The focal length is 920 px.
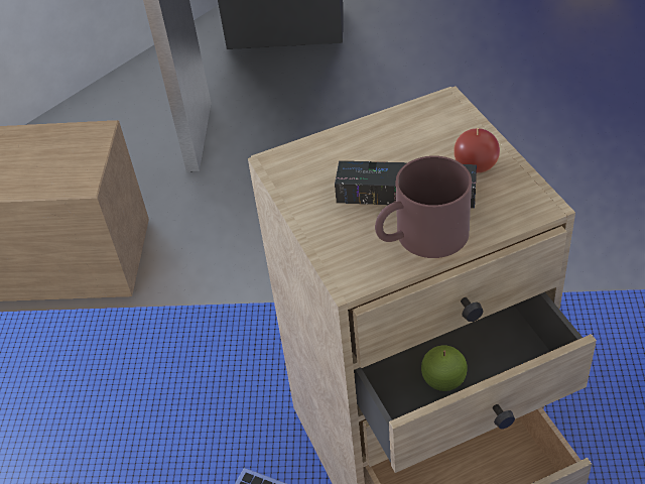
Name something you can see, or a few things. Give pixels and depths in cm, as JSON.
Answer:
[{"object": "mug", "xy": [430, 221], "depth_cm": 110.3}]

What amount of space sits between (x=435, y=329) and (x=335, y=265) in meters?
0.164

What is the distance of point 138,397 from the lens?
1.808 meters

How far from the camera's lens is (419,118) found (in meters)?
1.341

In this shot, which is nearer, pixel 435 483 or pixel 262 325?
pixel 435 483

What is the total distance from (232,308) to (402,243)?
2.779 feet

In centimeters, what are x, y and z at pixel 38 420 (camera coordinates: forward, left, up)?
(178.9, 55.0, -34.7)

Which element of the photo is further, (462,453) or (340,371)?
(462,453)

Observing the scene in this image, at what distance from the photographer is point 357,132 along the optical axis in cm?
133.0

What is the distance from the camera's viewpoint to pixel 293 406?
5.760 feet

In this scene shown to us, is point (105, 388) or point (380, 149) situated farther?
point (105, 388)

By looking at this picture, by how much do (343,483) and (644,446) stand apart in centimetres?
55.3

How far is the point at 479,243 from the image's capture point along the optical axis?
1.160 metres

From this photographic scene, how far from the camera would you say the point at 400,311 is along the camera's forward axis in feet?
3.756

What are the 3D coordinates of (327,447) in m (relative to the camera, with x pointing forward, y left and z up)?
(1.555, -0.008, -0.345)

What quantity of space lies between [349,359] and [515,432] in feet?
1.555

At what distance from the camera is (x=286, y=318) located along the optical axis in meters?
1.476

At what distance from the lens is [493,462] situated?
4.900 ft
